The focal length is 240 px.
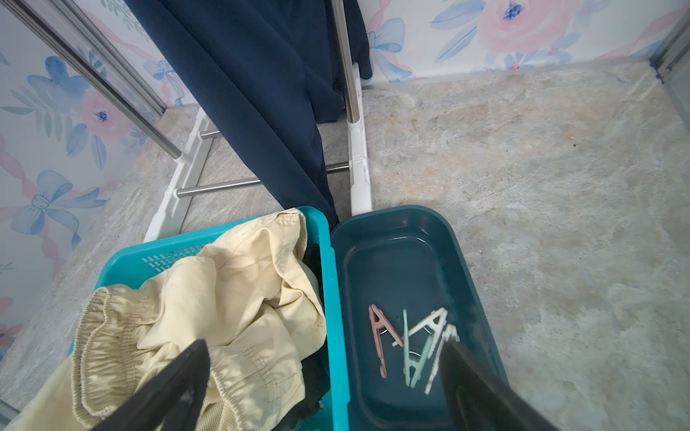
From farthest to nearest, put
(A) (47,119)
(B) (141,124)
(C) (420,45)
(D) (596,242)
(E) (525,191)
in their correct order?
(A) (47,119) → (C) (420,45) → (B) (141,124) → (E) (525,191) → (D) (596,242)

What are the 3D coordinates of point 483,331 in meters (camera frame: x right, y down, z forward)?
(0.159, 0.111, 0.249)

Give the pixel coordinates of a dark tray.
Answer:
(403, 277)

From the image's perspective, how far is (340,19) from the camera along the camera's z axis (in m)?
0.311

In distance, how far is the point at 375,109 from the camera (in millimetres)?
531

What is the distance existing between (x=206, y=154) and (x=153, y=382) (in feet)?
1.995

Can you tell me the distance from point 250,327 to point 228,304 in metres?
0.044

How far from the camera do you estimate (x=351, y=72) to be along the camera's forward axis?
371 mm

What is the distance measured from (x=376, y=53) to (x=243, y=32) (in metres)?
0.446

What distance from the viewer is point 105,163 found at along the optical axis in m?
0.671

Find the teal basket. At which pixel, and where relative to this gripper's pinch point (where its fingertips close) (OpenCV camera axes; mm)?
(333, 284), offset (3, 20, 171)

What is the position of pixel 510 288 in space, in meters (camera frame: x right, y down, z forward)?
(0.237, 0.089, 0.316)

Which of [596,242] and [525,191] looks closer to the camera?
[596,242]

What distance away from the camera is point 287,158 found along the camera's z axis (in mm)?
245

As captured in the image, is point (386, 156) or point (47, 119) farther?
point (47, 119)

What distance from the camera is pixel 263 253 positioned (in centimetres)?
30.9

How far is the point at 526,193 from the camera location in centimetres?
36.9

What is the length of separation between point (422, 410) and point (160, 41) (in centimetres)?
39.0

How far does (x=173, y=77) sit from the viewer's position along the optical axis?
693 millimetres
